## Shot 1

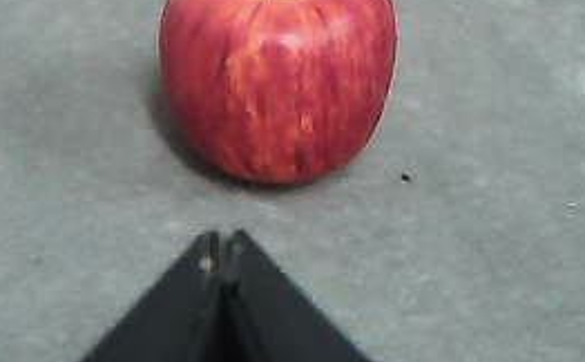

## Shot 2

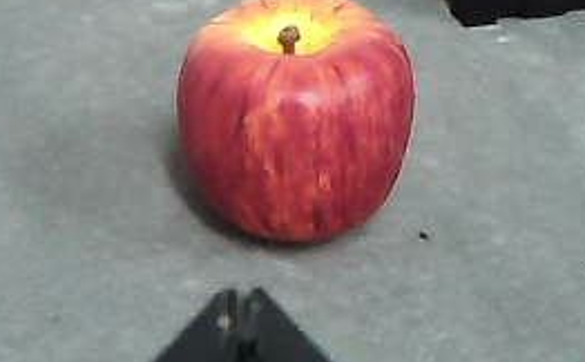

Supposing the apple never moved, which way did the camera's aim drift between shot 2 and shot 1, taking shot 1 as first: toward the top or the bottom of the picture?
the top

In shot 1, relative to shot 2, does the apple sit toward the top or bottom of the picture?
top

